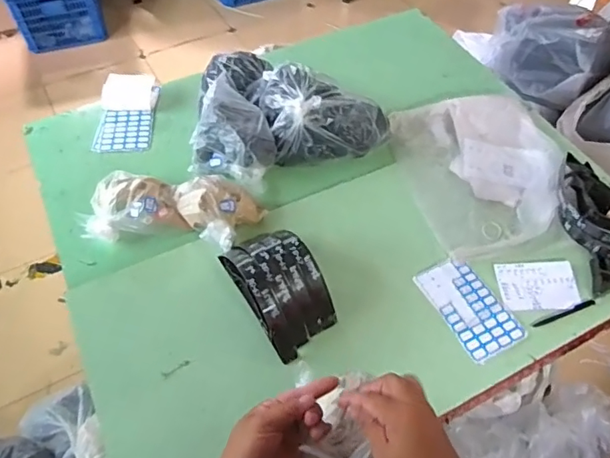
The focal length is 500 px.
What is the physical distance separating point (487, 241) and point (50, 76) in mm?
2310

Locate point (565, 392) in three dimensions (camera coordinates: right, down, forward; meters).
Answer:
(0.512, 0.321, 0.986)

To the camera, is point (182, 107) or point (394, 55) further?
point (394, 55)

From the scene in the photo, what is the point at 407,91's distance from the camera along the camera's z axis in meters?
1.56

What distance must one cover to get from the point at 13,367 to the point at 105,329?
0.90 m

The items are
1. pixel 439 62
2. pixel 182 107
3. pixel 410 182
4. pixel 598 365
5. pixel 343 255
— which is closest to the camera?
pixel 343 255

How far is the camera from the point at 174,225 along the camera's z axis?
1.05 metres

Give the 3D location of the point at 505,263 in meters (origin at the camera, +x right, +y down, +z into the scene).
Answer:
(0.408, 0.070, 1.023)

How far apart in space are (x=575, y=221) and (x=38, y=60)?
257.2 centimetres

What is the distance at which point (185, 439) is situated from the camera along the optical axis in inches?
31.92

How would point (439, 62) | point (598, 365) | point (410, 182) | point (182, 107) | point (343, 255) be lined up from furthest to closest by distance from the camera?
point (598, 365), point (439, 62), point (182, 107), point (410, 182), point (343, 255)

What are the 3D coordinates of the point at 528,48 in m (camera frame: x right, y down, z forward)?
(0.813, -0.655, 1.826)

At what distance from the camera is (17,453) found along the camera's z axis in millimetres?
1307

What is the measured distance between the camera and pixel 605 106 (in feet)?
5.80

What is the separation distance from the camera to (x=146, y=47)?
8.767ft

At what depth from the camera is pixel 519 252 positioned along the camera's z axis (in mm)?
1035

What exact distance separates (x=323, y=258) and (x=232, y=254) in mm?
190

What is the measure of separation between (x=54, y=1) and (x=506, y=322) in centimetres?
256.5

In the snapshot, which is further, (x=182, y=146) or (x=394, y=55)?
(x=394, y=55)

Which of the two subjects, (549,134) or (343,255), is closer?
(343,255)

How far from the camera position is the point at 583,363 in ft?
5.50

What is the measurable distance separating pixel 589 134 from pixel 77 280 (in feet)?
5.55

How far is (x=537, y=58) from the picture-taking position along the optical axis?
1.81 meters
